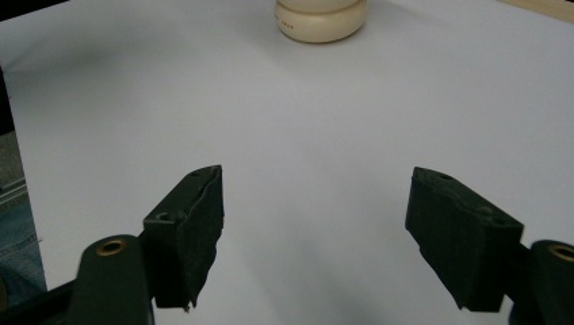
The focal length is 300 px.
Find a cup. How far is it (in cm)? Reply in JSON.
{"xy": [322, 16], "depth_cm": 29.0}
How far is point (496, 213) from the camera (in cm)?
7.1
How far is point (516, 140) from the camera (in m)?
0.217
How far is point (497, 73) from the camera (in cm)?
26.3
